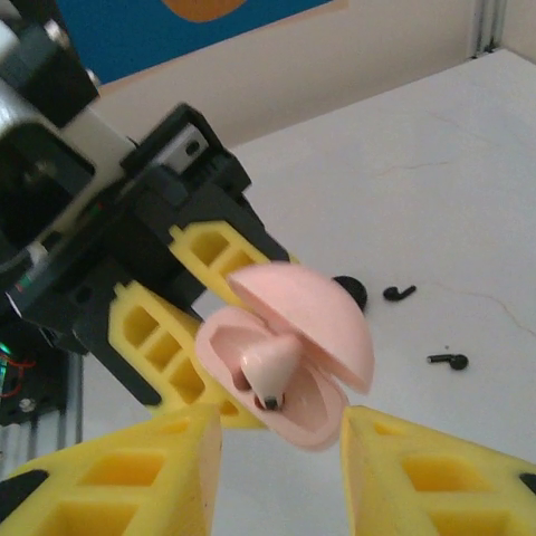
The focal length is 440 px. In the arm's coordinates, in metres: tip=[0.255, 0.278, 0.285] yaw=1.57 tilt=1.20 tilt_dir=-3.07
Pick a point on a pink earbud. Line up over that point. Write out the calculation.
Pink earbud: at (270, 362)
Where the gripper would land: (296, 457)
Error right in the picture ≈ -0.002 m
Error up in the picture ≈ 0.016 m
Picture right, in the arm's axes = (cos(yaw), sin(yaw)) = (cos(1.57), sin(1.57)) = (0.001, 1.000)
Picture up, in the arm's axes = (-sin(yaw), cos(yaw)) = (-1.000, 0.001)
Move = error right × picture right + error up × picture up = -0.002 × (0.001, 1.000) + 0.016 × (-1.000, 0.001) = (-0.016, -0.002) m
New position = tip + move = (0.255, 0.278) + (-0.016, -0.002) = (0.239, 0.276) m
Distance to move = √((-0.016)² + (-0.002)²) = 0.016 m
Lined up to begin with (within 0.02 m)? 0.016 < 0.02, so yes
